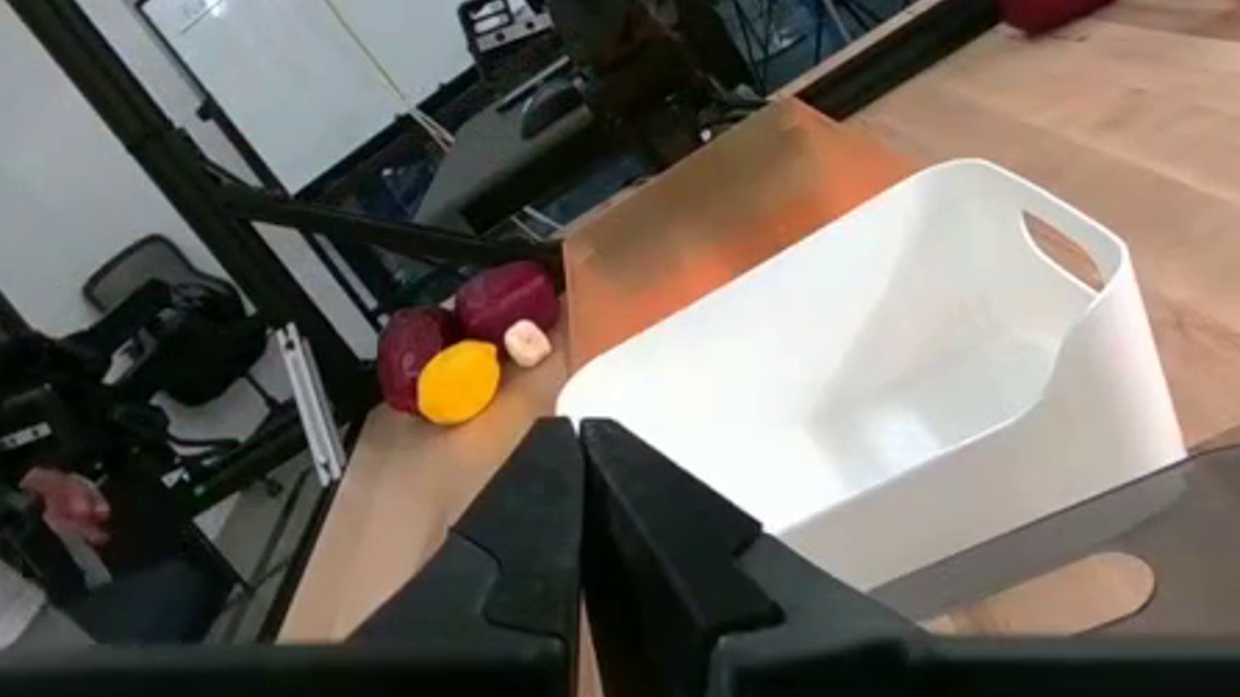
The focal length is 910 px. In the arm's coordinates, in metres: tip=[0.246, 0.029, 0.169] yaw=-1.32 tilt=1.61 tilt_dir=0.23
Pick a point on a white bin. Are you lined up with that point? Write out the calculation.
White bin: at (905, 387)
Going straight down, the gripper lands: below the picture
Offset right in the picture ≈ 0.074 m
Offset up in the picture ≈ 0.262 m
Picture right, in the arm's axes = (cos(yaw), sin(yaw)) = (cos(-1.32), sin(-1.32)) = (0.248, -0.969)
Picture up, in the arm's axes = (-sin(yaw), cos(yaw)) = (0.969, 0.248)
Move = offset right × picture right + offset up × picture up = 0.074 × (0.248, -0.969) + 0.262 × (0.969, 0.248) = (0.272, -0.007) m
Target = tip + move = (0.246, 0.029) + (0.272, -0.007) = (0.518, 0.022) m
Length of the move = √(0.272² + (-0.007)²) = 0.272 m
Lined up (within 0.02 m)? 0.272 ≥ 0.02, so no
